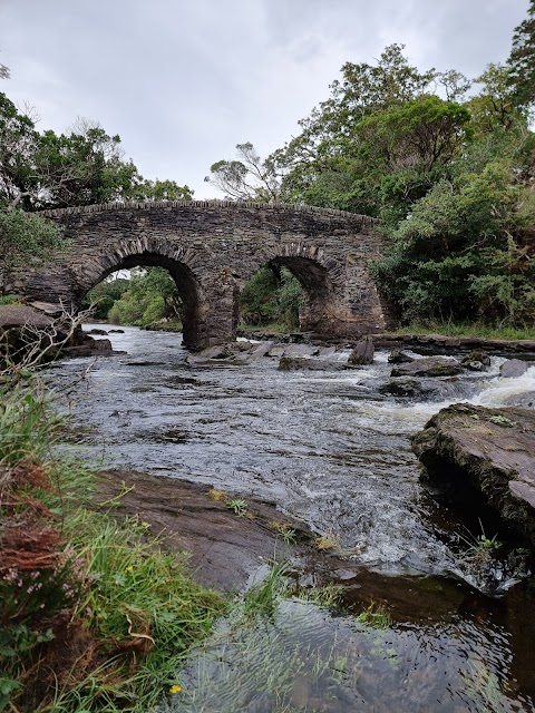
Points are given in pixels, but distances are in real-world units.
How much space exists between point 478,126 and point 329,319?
1657 centimetres

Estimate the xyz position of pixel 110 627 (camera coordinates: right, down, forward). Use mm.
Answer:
(-551, 955, 1663)

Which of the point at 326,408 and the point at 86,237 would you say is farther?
the point at 86,237

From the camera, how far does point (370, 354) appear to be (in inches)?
470

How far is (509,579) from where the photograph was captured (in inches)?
101

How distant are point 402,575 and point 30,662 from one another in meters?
1.91

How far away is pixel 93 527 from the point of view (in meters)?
2.02

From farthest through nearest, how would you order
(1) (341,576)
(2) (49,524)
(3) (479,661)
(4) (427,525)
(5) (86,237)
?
1. (5) (86,237)
2. (4) (427,525)
3. (1) (341,576)
4. (3) (479,661)
5. (2) (49,524)

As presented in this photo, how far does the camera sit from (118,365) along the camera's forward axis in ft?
40.1

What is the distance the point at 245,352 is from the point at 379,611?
1208 cm

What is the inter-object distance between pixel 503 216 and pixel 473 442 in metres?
12.7

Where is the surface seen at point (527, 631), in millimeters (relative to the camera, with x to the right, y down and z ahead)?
(1178, 1244, 2139)

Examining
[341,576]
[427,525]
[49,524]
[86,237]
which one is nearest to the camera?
[49,524]

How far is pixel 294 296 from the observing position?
74.9ft

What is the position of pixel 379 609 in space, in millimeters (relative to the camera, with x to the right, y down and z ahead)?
(536, 1214, 2262)

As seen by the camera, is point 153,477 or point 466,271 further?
point 466,271

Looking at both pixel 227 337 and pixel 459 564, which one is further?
pixel 227 337

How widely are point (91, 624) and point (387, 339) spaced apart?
45.9 feet

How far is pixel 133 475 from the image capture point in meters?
3.47

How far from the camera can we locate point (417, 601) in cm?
237

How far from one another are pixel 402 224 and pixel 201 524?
14.5 metres

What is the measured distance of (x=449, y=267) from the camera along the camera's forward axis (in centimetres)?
1453

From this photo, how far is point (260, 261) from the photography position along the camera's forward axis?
16.1 m
